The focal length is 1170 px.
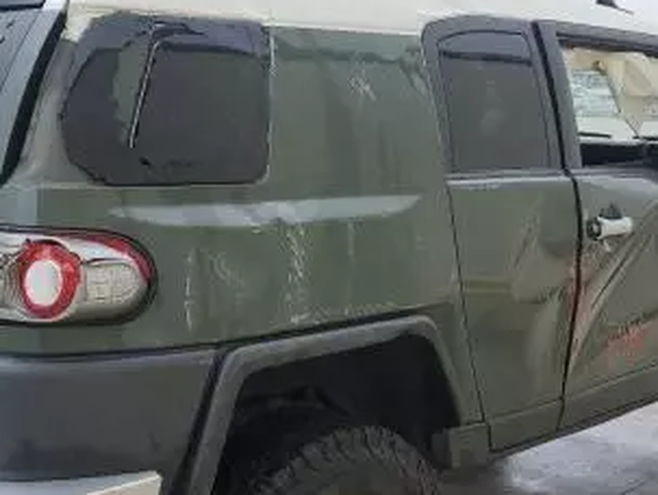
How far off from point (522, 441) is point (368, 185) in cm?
103

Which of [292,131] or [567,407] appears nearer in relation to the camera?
[292,131]

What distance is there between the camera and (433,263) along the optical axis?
2.98m

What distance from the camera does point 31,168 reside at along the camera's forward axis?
2320 millimetres

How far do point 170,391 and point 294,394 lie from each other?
62 centimetres

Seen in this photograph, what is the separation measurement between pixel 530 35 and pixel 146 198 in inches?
63.0

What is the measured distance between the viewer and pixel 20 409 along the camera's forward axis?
225cm

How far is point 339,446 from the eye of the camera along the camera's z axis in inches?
109

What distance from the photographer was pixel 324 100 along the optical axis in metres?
2.77

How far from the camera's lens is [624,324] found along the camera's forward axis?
3.77 metres

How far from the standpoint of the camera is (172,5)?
251 cm

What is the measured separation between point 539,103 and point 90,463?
1838 mm

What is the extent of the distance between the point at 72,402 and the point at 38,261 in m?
0.29

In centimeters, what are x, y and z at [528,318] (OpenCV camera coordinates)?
(56, 20, 331)

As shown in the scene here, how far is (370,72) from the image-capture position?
290 centimetres

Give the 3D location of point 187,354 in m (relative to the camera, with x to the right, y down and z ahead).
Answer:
(-0.29, 0.22, 2.42)

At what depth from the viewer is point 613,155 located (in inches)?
153

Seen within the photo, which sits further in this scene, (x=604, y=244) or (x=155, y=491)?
(x=604, y=244)

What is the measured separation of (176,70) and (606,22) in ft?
6.57

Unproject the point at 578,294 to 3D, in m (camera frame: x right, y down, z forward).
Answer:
(0.74, 0.14, 3.50)

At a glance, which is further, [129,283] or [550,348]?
[550,348]
